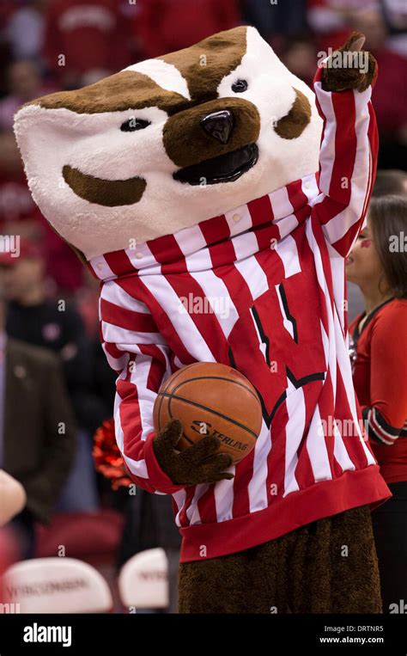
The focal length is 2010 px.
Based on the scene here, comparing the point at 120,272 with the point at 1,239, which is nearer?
the point at 120,272

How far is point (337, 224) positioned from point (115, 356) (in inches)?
21.6

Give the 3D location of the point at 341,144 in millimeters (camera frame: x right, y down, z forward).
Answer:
(279, -372, 4066)

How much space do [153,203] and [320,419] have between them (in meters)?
0.56

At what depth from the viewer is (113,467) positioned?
5200 mm

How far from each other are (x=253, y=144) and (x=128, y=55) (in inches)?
248

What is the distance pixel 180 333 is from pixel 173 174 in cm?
33

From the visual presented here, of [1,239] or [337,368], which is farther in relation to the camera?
[1,239]

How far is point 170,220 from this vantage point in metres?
4.17

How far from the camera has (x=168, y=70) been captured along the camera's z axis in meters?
4.29

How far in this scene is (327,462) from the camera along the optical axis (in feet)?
13.3

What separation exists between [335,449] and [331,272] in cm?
41

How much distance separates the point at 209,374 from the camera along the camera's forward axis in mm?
3839

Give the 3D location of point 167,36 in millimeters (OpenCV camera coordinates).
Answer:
(-174, -1389, 9585)

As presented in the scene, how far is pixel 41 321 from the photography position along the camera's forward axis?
8.68 metres

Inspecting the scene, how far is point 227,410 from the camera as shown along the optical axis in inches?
149

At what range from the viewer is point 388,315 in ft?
15.6

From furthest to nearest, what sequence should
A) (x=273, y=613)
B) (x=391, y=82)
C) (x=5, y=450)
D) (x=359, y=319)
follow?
(x=391, y=82) > (x=5, y=450) > (x=359, y=319) > (x=273, y=613)

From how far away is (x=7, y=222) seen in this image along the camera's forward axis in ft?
32.9

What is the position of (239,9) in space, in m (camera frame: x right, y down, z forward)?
(0.17, -1.51, 9.56)

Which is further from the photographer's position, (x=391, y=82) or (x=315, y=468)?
(x=391, y=82)

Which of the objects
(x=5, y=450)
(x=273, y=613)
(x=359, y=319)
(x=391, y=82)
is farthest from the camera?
(x=391, y=82)

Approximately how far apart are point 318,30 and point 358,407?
539 cm
